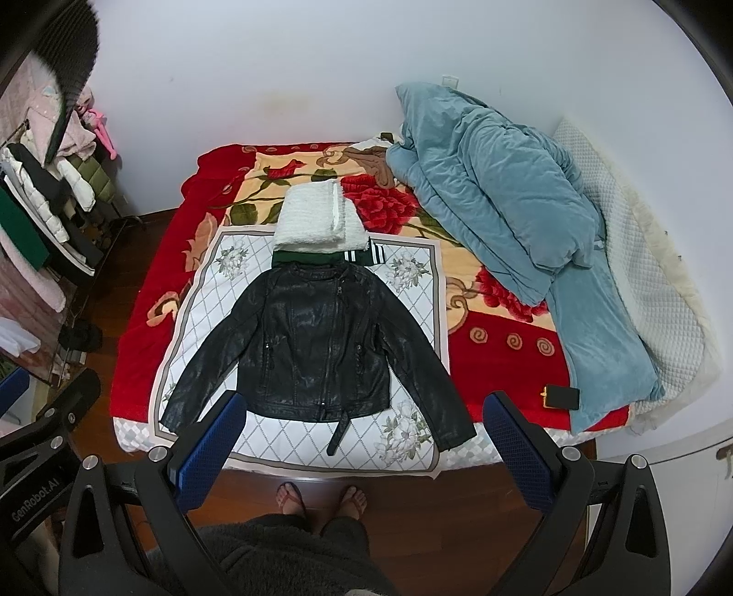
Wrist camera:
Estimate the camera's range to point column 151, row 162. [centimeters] It's roughly 95.8 cm from the lens.
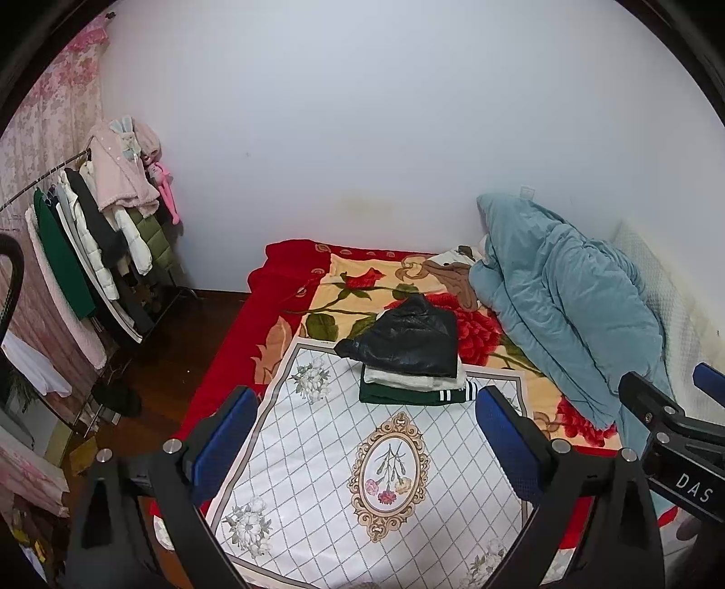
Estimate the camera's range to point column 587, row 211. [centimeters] It's roughly 76.2 cm from the lens.
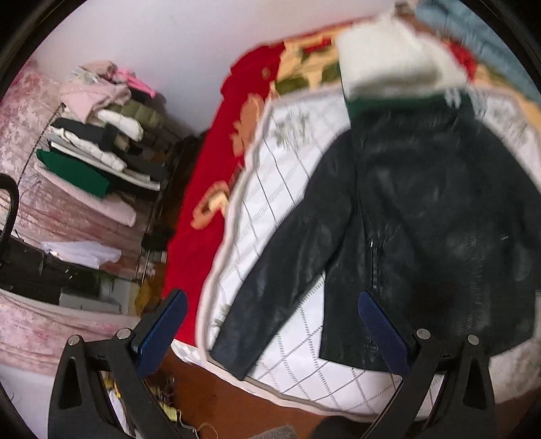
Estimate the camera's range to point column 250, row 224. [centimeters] It's roughly 44.7 cm from the lens.
